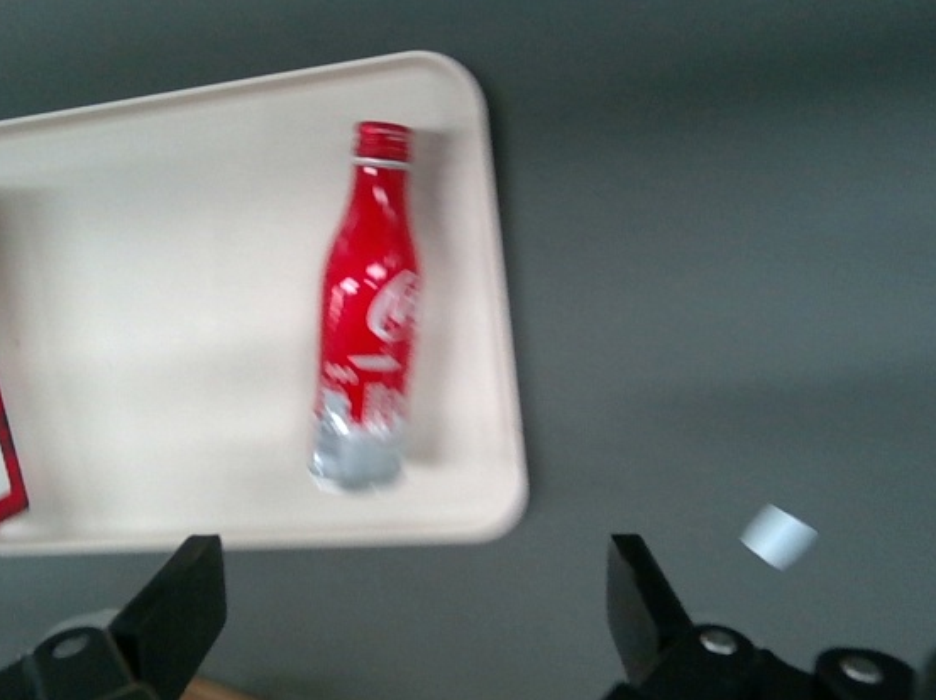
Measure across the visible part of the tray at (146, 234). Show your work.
True size ≈ 27.3 cm
Opposite edges: (184, 92), (257, 546)
Apparent size = √((257 − 184)² + (546 − 92)²) = 460 px
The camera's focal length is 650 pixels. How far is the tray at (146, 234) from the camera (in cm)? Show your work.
Depth = focal length × true size / apparent size = 650 × 27.3 / 460 = 38.6 cm
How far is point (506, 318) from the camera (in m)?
0.359
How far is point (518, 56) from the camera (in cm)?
33.6
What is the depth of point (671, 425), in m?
0.356
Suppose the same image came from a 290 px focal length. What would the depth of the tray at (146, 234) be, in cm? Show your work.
Depth = focal length × true size / apparent size = 290 × 27.3 / 460 = 17.2 cm
